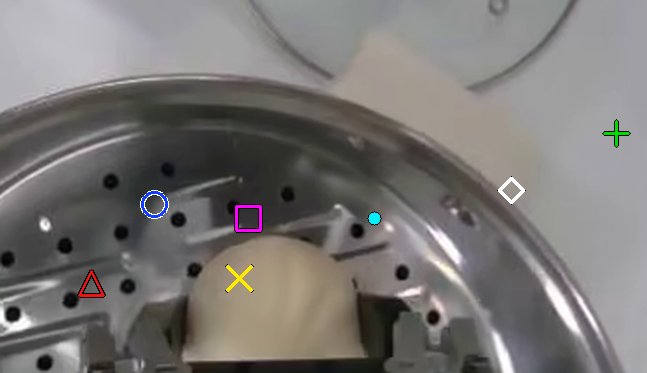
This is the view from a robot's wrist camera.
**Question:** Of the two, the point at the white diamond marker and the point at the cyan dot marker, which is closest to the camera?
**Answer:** The point at the cyan dot marker.

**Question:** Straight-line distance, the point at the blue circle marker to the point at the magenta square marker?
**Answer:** Roughly 0.043 m.

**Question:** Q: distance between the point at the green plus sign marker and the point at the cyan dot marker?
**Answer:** Roughly 0.274 m.

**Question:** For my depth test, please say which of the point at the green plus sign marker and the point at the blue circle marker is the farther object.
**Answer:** The point at the green plus sign marker.

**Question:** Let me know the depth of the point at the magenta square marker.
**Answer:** Roughly 0.263 m.

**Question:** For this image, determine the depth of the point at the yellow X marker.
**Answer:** Roughly 0.236 m.

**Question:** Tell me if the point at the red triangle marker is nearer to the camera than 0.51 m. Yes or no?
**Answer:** Yes.

